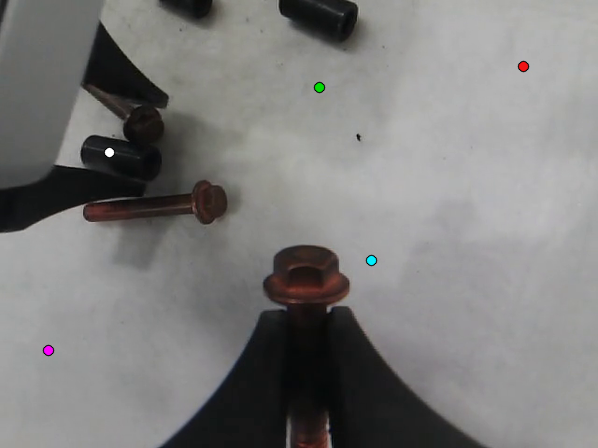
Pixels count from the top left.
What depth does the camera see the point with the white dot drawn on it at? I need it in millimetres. 216 millimetres
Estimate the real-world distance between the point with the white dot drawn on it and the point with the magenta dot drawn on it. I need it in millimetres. 102 millimetres
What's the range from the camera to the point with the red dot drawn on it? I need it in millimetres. 197 millimetres
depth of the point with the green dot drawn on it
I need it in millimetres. 217 millimetres
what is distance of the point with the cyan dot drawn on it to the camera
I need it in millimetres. 197 millimetres
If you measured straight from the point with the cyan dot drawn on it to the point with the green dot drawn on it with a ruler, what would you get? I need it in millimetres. 85 millimetres
